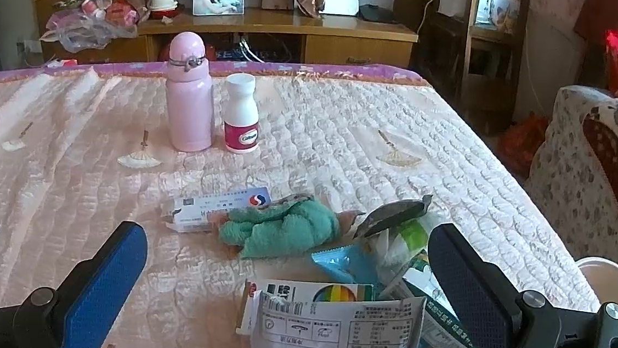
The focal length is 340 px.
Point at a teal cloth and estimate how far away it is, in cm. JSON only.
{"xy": [290, 228], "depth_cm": 31.3}
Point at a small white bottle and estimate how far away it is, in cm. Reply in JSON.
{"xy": [238, 111], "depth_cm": 45.6}
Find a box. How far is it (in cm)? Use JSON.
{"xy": [302, 292], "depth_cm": 24.2}
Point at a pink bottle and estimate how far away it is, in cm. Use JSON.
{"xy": [190, 87], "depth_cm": 43.2}
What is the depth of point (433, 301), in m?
0.216
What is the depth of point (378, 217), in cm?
31.3
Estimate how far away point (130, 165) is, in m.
0.440
